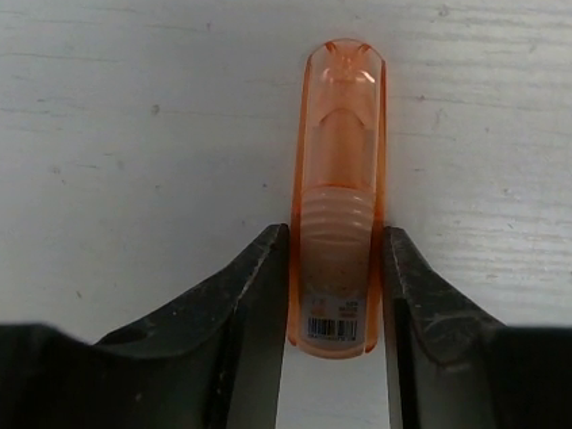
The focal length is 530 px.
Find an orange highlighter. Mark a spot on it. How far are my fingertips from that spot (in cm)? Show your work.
Where the fingertips would meet: at (337, 239), depth ≈ 14.9 cm
Orange highlighter: at (337, 205), depth ≈ 13.5 cm
Forward = object depth - fingertip depth = 13.5 - 14.9 = -1.4 cm
Right of the fingertips ≈ 0.1 cm
Down from the fingertips ≈ -1.0 cm
Total distance = √(forward² + right² + down²) = √((-1.4)² + 0.1² + (-1.0)²) = 1.7 cm
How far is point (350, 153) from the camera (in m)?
0.13
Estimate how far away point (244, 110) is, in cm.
14.4
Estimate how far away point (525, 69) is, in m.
0.14
